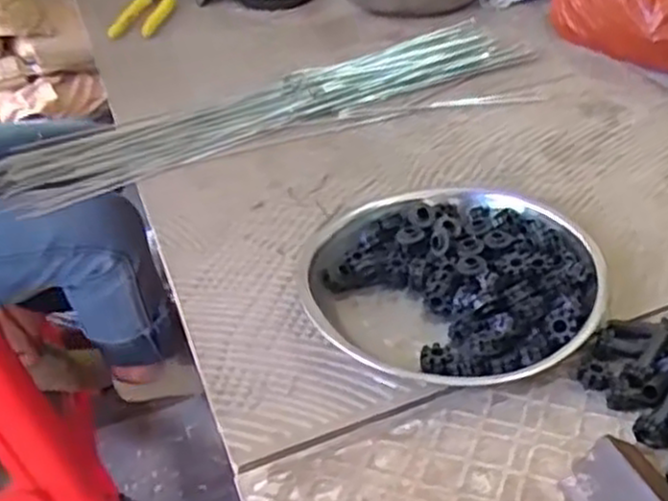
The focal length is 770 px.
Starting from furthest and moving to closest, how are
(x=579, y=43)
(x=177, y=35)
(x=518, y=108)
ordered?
(x=177, y=35) > (x=579, y=43) > (x=518, y=108)

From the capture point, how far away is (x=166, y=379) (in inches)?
52.96

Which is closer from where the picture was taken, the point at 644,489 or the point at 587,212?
the point at 644,489

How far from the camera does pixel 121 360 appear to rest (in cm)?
123.6

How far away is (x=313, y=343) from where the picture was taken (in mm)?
471

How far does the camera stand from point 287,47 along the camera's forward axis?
3.121ft

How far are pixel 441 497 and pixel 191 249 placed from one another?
10.80 inches

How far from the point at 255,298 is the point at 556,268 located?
195mm

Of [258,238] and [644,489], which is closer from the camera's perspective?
[644,489]

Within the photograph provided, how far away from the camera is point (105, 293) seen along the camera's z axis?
3.619 feet

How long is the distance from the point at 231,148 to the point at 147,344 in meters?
0.607

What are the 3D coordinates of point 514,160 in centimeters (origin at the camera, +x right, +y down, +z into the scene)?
(15.0, -7.5, 62.5)

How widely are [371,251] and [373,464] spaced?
0.162 m

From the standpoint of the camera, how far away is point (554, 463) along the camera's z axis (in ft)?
1.245

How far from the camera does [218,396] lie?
44.7 cm

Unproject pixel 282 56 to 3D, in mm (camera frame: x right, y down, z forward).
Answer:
(-58, -232, 953)

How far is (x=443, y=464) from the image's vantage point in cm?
38.9

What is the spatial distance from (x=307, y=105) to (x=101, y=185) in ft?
0.616

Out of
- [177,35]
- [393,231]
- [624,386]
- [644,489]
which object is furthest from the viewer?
[177,35]

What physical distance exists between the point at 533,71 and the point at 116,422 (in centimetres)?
111.4

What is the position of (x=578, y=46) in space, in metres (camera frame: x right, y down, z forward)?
(0.260, -0.218, 0.800)

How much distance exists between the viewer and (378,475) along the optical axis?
0.386m

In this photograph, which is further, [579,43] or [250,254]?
[579,43]
